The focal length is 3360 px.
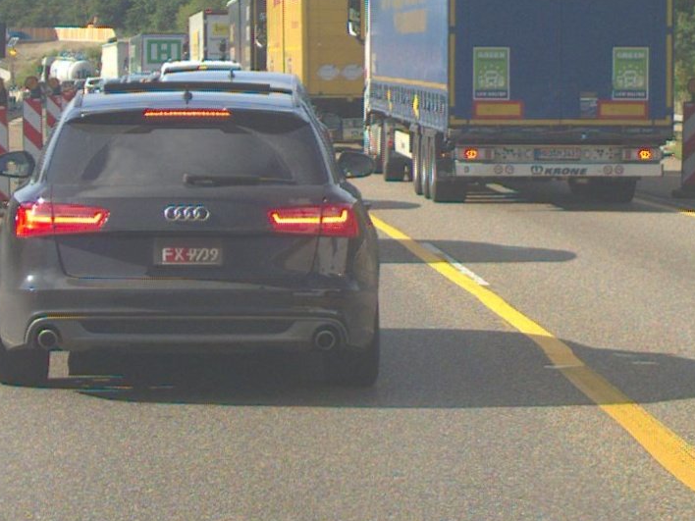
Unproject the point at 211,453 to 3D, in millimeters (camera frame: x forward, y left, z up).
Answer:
(13523, 546, -768)

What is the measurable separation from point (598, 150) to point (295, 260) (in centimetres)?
2302

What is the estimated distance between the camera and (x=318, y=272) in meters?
15.3

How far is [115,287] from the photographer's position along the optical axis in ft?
50.0

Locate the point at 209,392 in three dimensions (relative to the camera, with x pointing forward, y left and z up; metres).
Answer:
(15.84, 0.65, -0.62)

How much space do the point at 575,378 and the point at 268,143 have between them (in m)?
2.30

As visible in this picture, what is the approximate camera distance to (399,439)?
14315 millimetres

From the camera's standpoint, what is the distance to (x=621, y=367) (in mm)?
17721

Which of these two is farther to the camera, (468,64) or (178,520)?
(468,64)

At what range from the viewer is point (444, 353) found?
1834cm

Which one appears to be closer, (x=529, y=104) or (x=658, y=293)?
(x=658, y=293)

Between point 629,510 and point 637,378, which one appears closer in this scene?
point 629,510

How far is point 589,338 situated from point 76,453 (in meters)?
6.52

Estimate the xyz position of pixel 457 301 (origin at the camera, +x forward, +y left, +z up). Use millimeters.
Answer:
(22505, -737, -269)

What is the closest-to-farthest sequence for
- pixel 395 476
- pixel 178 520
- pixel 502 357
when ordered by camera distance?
1. pixel 178 520
2. pixel 395 476
3. pixel 502 357

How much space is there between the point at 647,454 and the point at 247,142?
261cm

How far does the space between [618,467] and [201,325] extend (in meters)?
2.60

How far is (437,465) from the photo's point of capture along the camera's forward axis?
43.8 feet

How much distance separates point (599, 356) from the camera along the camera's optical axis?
18.2 metres

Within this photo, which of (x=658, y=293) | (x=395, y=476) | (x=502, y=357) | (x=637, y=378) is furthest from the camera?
(x=658, y=293)

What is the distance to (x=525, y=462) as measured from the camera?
13.4m

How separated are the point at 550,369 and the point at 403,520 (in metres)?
6.04

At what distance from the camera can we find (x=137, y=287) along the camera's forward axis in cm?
1520
